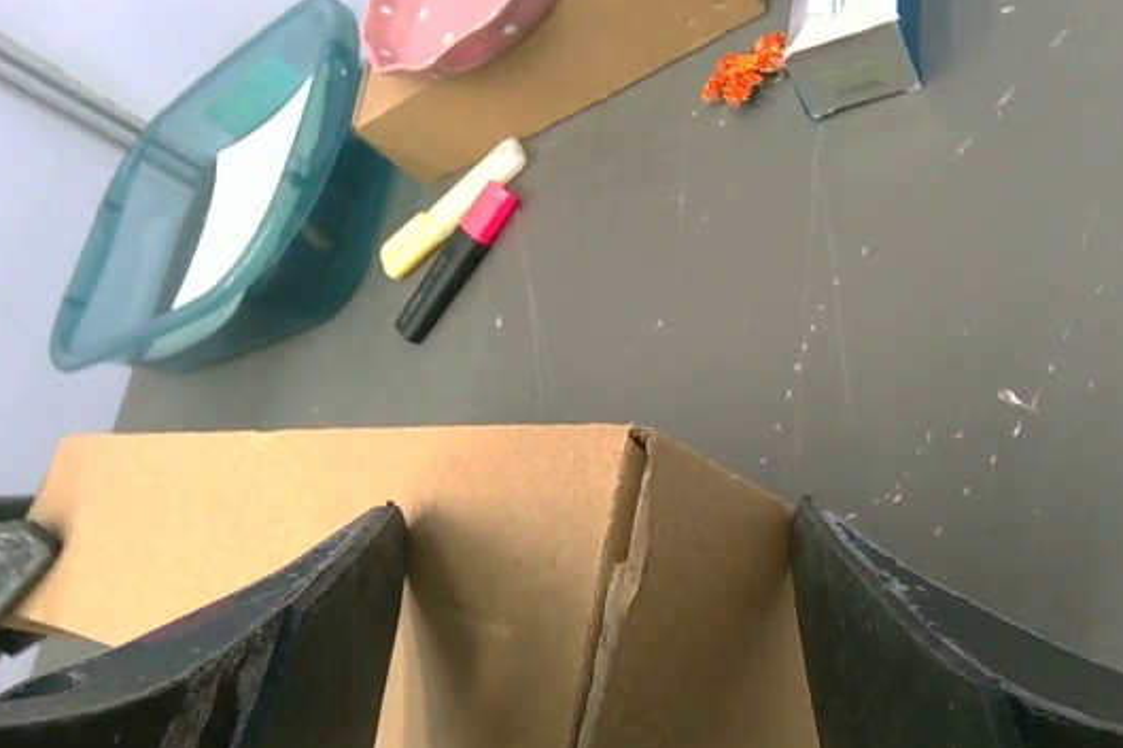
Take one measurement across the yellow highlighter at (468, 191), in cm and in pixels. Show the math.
True size ≈ 11.8 cm
Edge pixels: (384, 269), (521, 144)
Apparent size = √((521 − 384)² + (269 − 144)²) = 185 px
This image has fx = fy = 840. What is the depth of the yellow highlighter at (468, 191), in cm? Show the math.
Distance = focal length × true size ÷ apparent size = 840 × 11.8 ÷ 185 = 53.6 cm
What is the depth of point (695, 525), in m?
0.13
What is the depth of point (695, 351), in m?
0.36
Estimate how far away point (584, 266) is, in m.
0.42
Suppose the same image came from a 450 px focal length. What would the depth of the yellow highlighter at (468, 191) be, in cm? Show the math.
Distance = focal length × true size ÷ apparent size = 450 × 11.8 ÷ 185 = 28.7 cm
